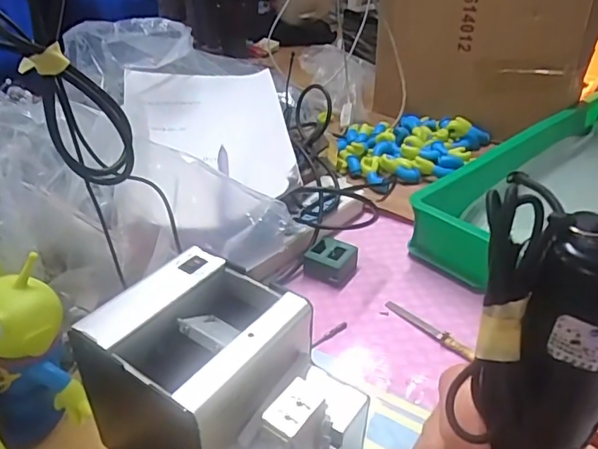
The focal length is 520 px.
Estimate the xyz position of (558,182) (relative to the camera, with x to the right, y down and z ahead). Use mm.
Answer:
(450, -73, 920)

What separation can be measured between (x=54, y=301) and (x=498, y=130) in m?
0.863

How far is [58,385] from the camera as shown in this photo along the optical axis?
17.08 inches

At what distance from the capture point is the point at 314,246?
652 millimetres

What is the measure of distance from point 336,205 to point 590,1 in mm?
553

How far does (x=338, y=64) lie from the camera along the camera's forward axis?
123.2 centimetres

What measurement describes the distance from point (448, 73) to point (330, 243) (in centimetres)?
53.5

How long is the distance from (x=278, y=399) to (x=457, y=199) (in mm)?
451

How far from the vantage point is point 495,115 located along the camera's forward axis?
98.6 cm

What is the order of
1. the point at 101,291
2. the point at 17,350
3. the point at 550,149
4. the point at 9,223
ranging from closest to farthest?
the point at 17,350 → the point at 9,223 → the point at 101,291 → the point at 550,149

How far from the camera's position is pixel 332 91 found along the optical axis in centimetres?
111.4

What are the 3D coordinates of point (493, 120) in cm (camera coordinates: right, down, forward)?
(36.4, -19.5, 99.3)

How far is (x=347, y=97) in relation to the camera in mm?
1115

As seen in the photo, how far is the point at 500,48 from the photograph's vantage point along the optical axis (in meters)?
0.947

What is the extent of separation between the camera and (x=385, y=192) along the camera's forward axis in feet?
2.714

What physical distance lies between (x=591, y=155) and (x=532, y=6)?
0.278 meters

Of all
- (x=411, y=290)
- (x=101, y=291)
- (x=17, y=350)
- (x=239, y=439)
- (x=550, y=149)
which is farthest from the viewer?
(x=550, y=149)

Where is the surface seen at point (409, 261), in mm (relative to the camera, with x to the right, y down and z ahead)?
(141, 47, 673)

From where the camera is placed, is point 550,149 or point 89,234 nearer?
point 89,234

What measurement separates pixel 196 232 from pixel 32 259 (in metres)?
0.178

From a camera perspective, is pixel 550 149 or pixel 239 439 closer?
pixel 239 439

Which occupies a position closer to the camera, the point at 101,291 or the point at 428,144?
the point at 101,291

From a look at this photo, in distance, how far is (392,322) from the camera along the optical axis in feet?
1.895
